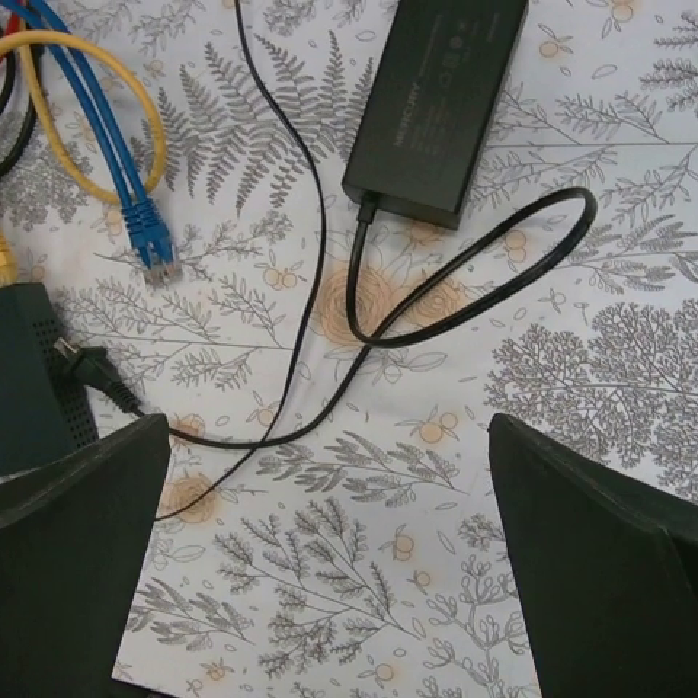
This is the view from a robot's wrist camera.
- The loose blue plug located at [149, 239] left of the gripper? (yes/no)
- Yes
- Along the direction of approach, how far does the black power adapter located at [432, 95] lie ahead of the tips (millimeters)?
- Around 177 millimeters to go.
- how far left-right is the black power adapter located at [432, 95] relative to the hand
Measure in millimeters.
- Should be 47 millimeters to the right.
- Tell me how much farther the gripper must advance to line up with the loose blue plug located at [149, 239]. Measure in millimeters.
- About 164 millimeters along the axis.
